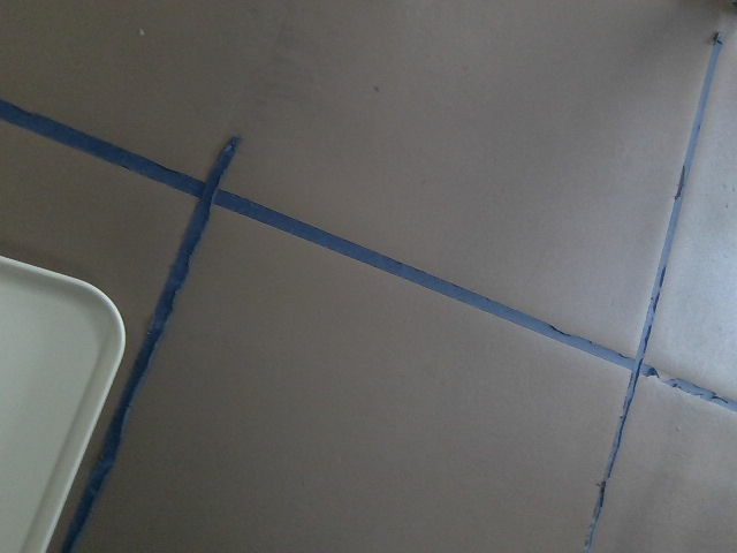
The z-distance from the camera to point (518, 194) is 42.2 cm.
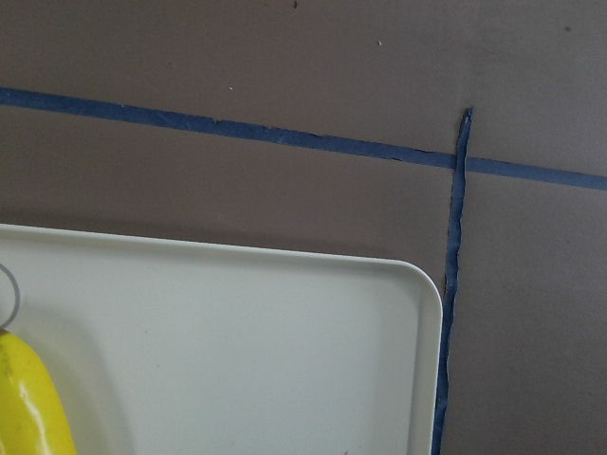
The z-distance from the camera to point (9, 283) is 24.6 cm.
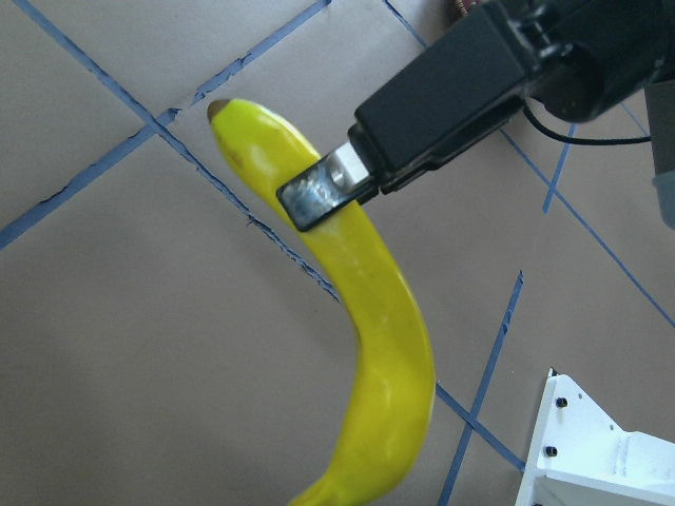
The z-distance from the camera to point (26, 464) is 28.5 cm.
